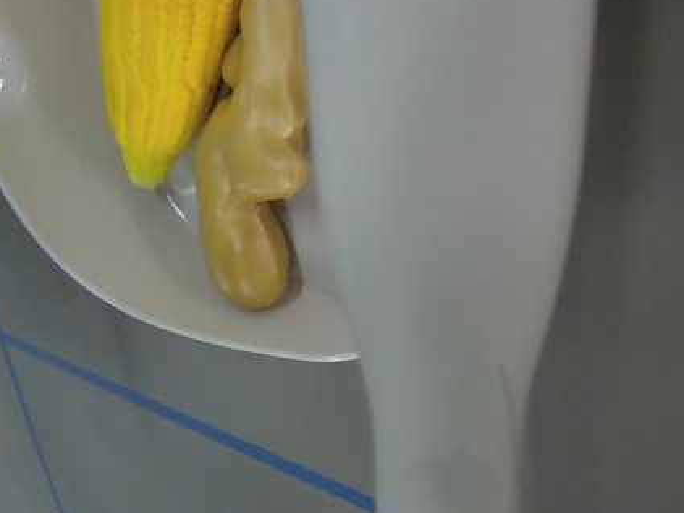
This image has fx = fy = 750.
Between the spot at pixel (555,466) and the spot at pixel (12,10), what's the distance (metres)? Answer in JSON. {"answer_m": 0.285}
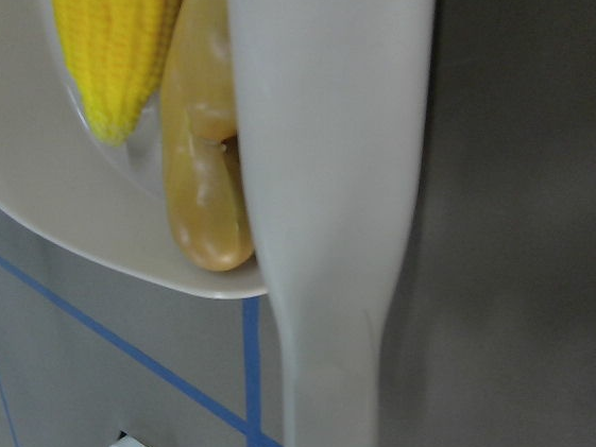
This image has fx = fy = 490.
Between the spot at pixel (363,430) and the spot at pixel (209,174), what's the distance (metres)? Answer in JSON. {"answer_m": 0.095}
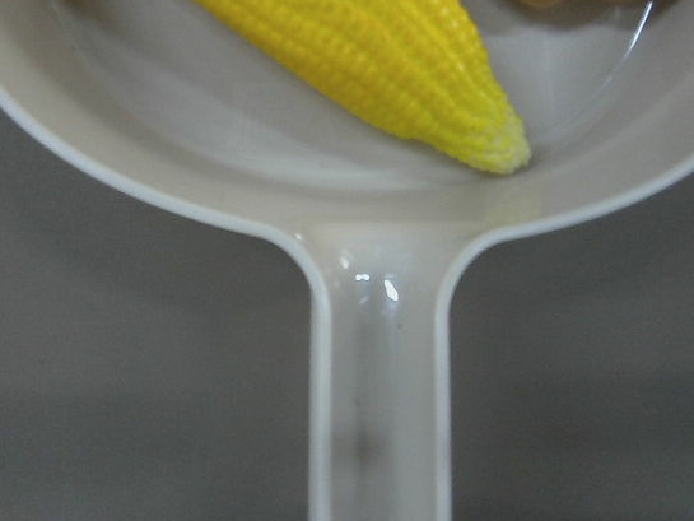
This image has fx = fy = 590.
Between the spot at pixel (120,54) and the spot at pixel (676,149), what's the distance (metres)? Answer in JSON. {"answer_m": 0.160}
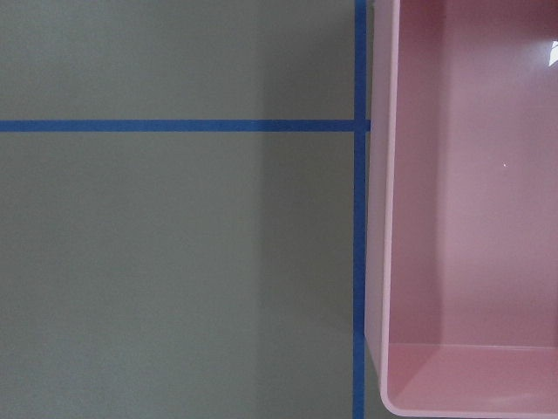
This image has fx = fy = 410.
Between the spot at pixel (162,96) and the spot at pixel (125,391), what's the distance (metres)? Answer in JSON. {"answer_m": 0.260}
